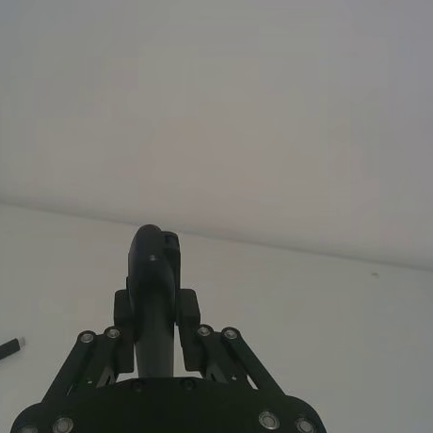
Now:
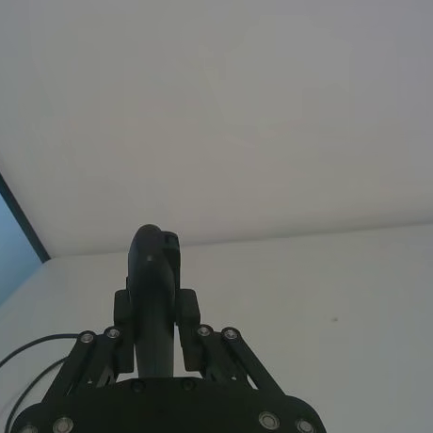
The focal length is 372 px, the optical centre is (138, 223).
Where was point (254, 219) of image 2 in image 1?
[128, 201]
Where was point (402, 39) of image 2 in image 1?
[288, 72]
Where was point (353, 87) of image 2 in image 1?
[243, 100]
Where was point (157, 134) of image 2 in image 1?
[61, 85]
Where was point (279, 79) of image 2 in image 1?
[186, 70]
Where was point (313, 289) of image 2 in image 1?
hidden
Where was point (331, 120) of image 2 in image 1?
[218, 125]
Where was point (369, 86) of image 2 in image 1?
[255, 104]
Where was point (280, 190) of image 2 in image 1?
[158, 179]
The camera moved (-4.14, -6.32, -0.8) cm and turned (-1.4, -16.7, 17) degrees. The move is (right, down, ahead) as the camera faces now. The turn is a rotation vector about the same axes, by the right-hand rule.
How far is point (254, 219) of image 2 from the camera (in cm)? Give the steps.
In image 1: (128, 201)
Lens distortion: small
Corrected for the turn = (128, 201) rotated by (1.4, 16.7, -17) degrees = (229, 179)
Disparity in y = 179 − 219 = -40 px
Pixels from centre = 179 − 223 = -44 px
Depth = (focal length × move down − pixels from centre × move ahead) ÷ disparity = (372 × (-6.32) − (-44) × (-0.8)) ÷ (-40) = (-2351.04 − 35.2) ÷ (-40) = -2386.24 ÷ (-40) = 59.7 cm
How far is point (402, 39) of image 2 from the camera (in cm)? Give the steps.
In image 1: (288, 72)
Lens distortion: small
Corrected for the turn = (288, 72) rotated by (1.4, 16.7, -17) degrees = (370, -26)
Disparity in y = -26 − 39 = -65 px
Pixels from centre = -26 − 223 = -249 px
Depth = (focal length × move down − pixels from centre × move ahead) ÷ disparity = (372 × (-6.32) − (-249) × (-0.8)) ÷ (-65) = (-2351.04 − 199.2) ÷ (-65) = -2550.24 ÷ (-65) = 39.2 cm
